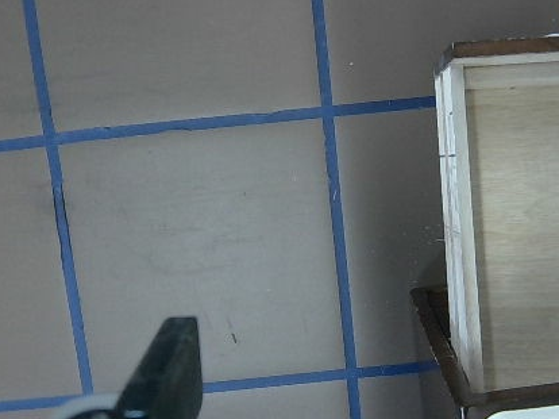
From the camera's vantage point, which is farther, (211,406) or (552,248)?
(211,406)

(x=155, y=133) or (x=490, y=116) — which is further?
(x=155, y=133)

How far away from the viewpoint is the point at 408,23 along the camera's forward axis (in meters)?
0.517

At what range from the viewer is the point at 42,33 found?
0.544m

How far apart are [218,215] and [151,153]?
78 mm

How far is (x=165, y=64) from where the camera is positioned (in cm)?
54.0

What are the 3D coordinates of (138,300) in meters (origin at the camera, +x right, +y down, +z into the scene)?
(-0.124, 0.080, 0.580)

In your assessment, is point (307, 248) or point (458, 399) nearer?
point (458, 399)

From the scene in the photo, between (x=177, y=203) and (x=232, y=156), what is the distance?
6.4cm

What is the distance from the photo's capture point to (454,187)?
394 millimetres

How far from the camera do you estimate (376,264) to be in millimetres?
556

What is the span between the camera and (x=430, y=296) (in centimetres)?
53.3

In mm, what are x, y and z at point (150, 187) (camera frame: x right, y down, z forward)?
(-111, -20, 560)

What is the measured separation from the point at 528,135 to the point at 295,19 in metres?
0.220

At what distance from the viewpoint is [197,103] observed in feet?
1.785

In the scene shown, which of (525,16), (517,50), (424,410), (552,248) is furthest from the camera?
(424,410)

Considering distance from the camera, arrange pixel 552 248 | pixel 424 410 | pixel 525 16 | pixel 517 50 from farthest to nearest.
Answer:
pixel 424 410
pixel 525 16
pixel 552 248
pixel 517 50

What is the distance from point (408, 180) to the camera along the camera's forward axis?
0.541 meters

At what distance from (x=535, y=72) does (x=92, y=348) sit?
0.440 metres

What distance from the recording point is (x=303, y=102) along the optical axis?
0.536 m

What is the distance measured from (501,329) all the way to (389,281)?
14.4 cm

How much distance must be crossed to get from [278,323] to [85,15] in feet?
1.023

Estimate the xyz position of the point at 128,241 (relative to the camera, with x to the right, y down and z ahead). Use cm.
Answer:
(-13.1, 2.7, 57.0)
